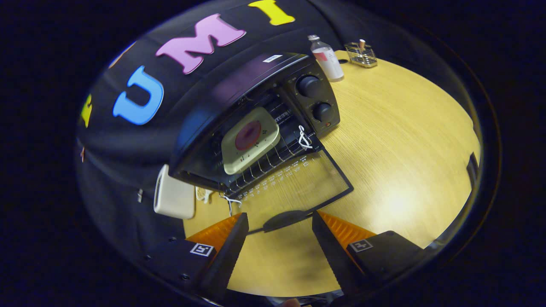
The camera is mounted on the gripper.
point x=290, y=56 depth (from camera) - 6 in.
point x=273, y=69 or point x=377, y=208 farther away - Point x=377, y=208.
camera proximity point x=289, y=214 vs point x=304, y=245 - Point x=304, y=245.
